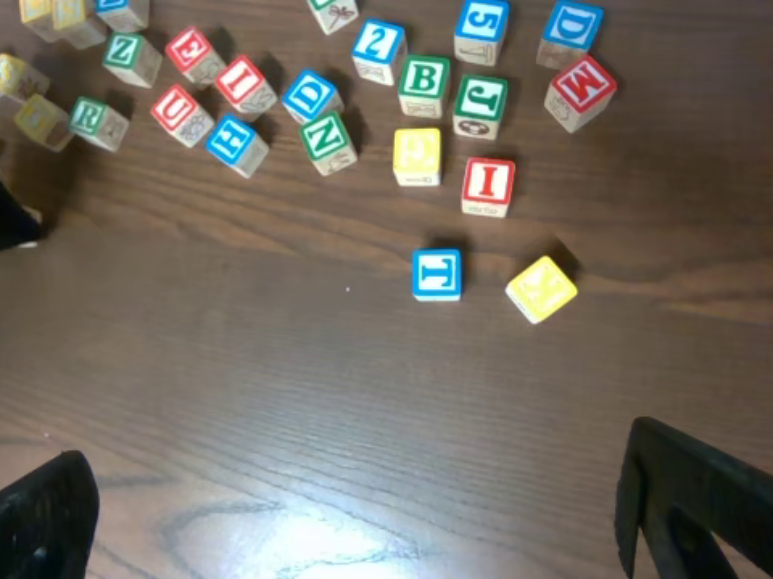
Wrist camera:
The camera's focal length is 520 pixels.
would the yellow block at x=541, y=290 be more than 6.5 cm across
no
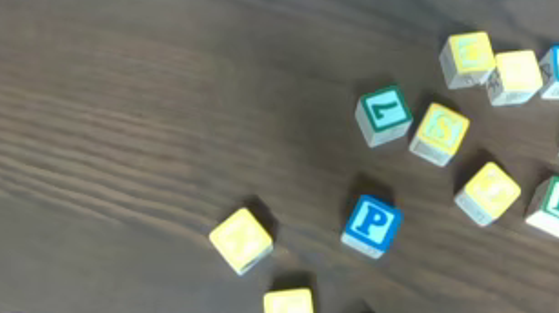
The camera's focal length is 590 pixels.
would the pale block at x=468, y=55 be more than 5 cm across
no
